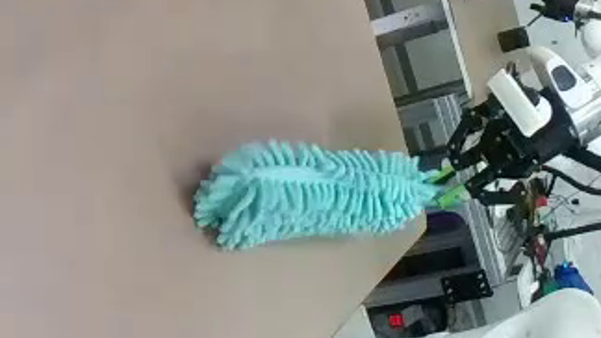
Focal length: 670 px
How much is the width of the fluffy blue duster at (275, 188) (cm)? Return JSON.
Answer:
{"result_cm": 8.9}
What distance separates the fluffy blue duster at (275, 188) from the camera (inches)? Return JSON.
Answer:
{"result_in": 22.5}
